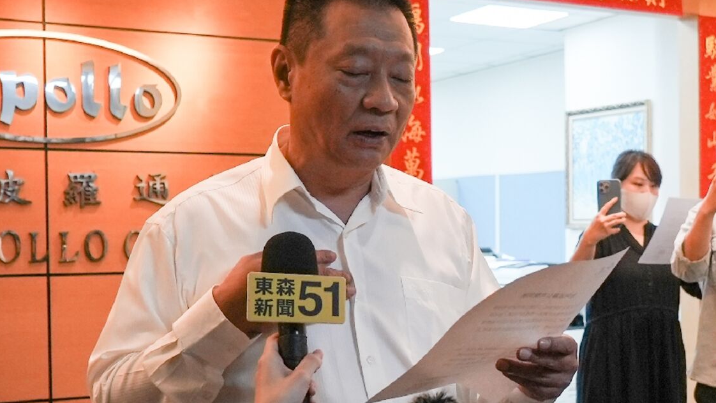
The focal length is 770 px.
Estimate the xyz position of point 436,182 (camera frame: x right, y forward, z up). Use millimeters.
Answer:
(901, 8843, 212)

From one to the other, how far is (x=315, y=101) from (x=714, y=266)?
233 centimetres

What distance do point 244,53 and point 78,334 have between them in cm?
139

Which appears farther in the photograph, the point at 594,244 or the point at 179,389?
the point at 594,244

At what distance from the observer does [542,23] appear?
6.07 meters

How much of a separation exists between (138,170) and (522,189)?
17.2 feet

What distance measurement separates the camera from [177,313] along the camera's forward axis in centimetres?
113

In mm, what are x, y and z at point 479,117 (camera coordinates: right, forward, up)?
(1324, 8429, 918)

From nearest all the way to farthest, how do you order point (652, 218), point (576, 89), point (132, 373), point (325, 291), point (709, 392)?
point (325, 291) → point (132, 373) → point (709, 392) → point (652, 218) → point (576, 89)

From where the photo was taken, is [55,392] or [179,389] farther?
[55,392]

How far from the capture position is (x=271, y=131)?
3.48 m

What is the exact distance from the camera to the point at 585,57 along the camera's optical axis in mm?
6024

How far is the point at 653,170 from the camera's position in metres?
3.46

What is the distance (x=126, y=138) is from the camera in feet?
10.5

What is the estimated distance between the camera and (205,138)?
11.0ft

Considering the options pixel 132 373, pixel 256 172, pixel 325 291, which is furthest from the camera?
pixel 256 172

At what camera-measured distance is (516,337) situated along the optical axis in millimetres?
1030

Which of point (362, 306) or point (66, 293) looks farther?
point (66, 293)

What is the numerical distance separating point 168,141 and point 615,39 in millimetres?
3680

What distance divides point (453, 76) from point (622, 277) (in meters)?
5.80

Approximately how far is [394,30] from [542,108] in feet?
21.9

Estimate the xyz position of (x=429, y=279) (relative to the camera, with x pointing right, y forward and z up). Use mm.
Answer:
(119, 1289, -130)

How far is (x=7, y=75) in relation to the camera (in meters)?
2.99
